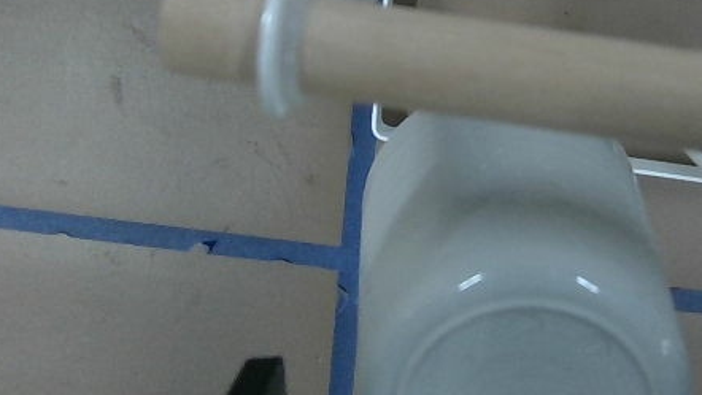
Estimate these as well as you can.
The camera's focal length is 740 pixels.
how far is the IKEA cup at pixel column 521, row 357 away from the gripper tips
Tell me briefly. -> My estimate: 4 cm.
